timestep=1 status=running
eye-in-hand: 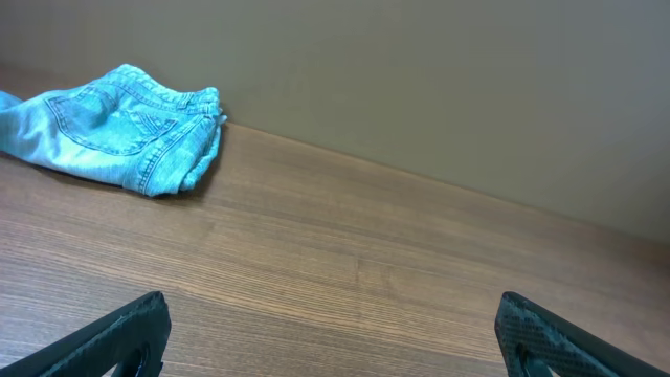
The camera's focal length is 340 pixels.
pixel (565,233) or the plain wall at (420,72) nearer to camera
the plain wall at (420,72)
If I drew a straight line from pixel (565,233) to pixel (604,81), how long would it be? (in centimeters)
27 cm
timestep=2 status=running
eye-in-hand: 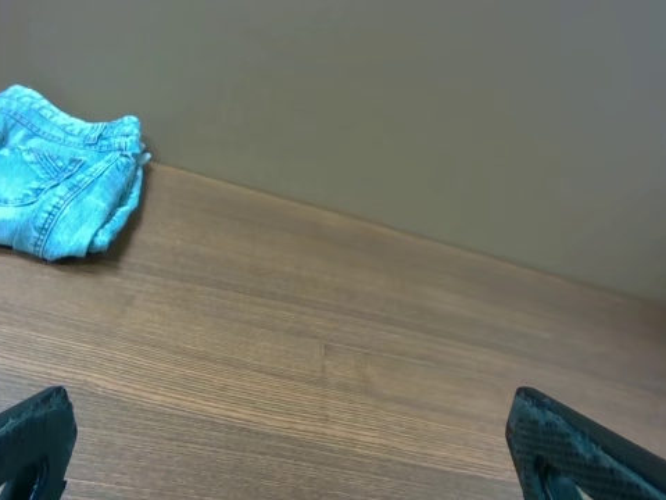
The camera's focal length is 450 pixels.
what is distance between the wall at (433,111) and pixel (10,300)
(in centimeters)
48 cm
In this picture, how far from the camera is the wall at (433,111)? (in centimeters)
56 cm
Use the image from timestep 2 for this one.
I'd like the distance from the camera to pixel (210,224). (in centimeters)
49 cm
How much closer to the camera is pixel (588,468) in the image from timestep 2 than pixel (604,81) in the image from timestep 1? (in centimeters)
46 cm
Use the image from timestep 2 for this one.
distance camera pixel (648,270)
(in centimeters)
70 cm
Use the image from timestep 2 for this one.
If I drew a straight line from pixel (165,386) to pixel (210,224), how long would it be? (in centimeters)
23 cm
